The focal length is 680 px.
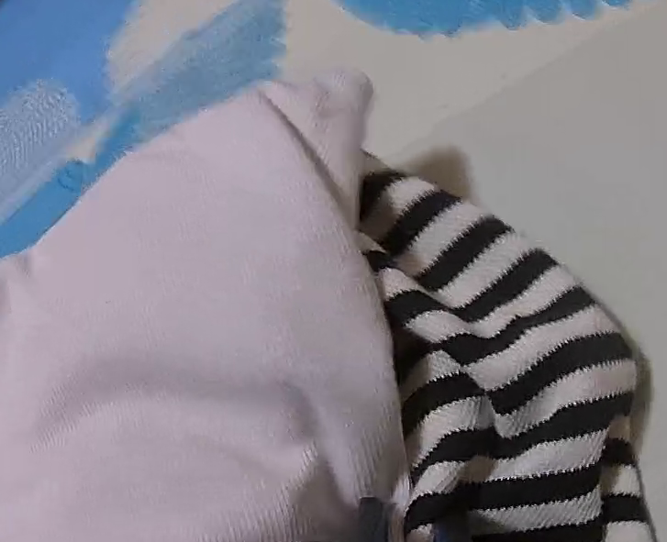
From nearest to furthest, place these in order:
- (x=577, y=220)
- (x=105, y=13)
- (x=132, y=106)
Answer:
(x=577, y=220) < (x=132, y=106) < (x=105, y=13)

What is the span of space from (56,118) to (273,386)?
39.2 centimetres

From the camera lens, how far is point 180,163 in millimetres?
187

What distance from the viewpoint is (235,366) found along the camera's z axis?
0.505ft

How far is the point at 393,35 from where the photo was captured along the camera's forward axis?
0.303 metres

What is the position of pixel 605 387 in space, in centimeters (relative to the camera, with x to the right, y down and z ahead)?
(6.2, 2.6, 14.8)

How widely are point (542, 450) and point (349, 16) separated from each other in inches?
9.97

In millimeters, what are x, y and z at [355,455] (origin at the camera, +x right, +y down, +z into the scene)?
(4, 39, 141)

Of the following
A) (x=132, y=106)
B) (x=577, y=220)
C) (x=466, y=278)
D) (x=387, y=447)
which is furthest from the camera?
(x=132, y=106)

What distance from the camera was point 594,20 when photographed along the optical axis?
248 millimetres

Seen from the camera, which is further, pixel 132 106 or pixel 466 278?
pixel 132 106

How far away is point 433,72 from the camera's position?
0.277 meters

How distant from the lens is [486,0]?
28.4cm

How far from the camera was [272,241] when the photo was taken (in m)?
0.165

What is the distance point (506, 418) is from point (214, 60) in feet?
0.961

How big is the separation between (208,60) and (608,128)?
240 mm

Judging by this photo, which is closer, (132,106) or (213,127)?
(213,127)

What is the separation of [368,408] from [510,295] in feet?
0.162

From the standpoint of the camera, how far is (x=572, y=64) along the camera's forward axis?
0.243 meters

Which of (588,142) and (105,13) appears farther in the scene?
(105,13)

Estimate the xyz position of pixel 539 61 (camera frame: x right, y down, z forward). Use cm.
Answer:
(7.8, -8.3, 25.2)

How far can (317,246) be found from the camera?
16.1 cm
